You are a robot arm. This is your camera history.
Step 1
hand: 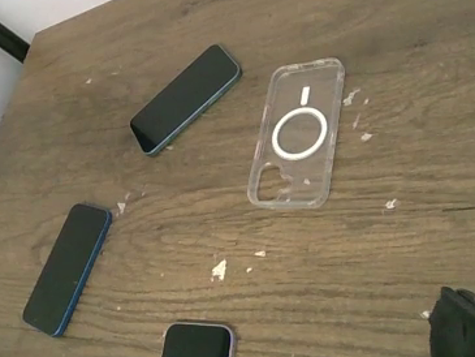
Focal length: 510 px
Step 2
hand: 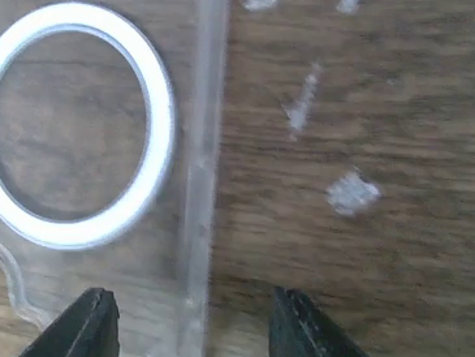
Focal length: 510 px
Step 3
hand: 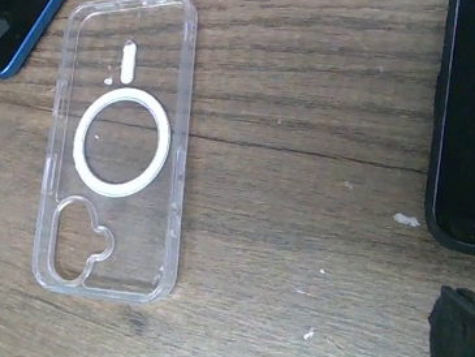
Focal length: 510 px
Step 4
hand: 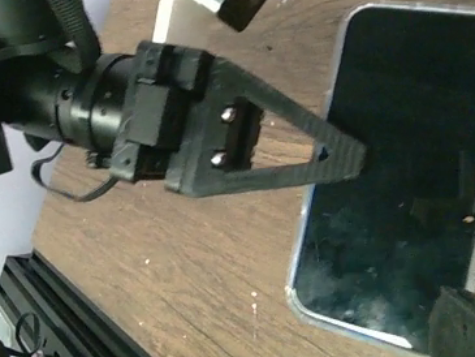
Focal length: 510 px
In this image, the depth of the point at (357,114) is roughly 9.3 inches.
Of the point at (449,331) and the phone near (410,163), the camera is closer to the point at (449,331).
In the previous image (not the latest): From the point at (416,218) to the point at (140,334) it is 5.2 inches.
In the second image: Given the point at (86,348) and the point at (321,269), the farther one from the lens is the point at (321,269).
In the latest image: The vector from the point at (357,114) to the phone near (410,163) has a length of 1.2 inches.
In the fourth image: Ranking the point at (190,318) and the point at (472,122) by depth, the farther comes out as the point at (190,318).
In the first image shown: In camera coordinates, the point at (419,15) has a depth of 18.6 inches.
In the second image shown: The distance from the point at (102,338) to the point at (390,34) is 2.9 inches.
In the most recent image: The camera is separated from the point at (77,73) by 10.2 inches.
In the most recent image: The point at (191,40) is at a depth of 9.7 inches.
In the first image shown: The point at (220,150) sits 20.9 inches from the camera.
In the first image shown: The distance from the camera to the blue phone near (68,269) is 22.4 inches.
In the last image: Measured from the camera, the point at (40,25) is 9.4 inches away.
